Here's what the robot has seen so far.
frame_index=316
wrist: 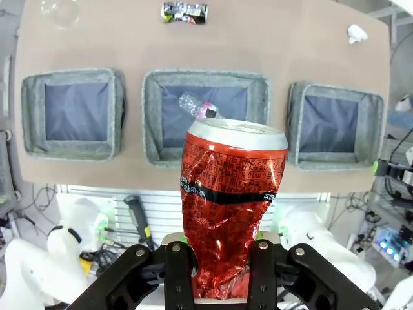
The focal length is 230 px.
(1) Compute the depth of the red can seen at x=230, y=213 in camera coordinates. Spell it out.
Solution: ten centimetres
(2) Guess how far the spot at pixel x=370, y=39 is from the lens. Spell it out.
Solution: fifty-five centimetres
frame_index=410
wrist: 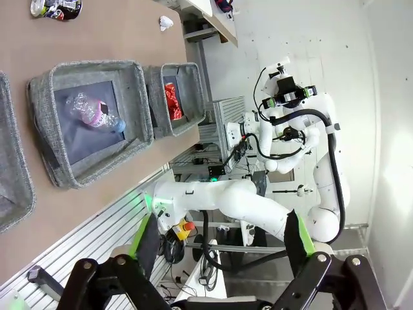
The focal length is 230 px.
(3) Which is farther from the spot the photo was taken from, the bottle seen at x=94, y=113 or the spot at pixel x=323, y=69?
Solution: the spot at pixel x=323, y=69
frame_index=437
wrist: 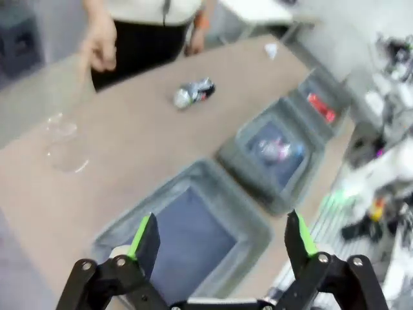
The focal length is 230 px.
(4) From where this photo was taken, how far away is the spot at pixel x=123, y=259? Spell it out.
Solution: ten centimetres
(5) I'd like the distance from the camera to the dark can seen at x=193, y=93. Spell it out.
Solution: fifty-seven centimetres
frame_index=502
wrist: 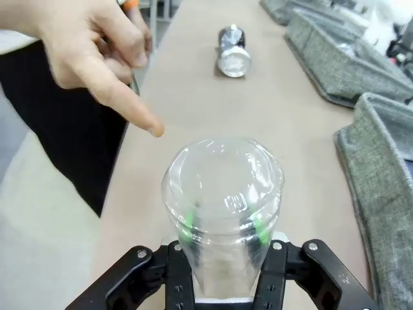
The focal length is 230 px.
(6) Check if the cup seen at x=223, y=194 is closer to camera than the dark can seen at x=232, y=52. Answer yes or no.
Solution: yes
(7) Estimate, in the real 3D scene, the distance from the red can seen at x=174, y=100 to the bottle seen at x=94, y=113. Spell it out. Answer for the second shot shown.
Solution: thirty-five centimetres
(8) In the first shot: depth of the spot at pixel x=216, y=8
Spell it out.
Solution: fifty-one centimetres
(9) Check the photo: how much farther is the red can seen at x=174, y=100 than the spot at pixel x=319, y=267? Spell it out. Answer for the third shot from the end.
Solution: sixty-six centimetres
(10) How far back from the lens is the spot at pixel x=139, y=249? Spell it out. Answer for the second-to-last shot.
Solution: eleven centimetres
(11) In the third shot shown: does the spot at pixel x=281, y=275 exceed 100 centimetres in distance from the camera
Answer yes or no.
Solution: no
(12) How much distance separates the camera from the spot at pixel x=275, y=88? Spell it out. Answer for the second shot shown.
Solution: sixty-seven centimetres
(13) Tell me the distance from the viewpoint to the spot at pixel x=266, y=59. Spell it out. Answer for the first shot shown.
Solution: fifty-six centimetres
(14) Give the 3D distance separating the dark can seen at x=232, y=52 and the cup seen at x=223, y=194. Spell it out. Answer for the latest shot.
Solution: twenty-eight centimetres
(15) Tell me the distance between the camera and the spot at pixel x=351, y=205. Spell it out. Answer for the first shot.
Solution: one hundred seventy-one centimetres
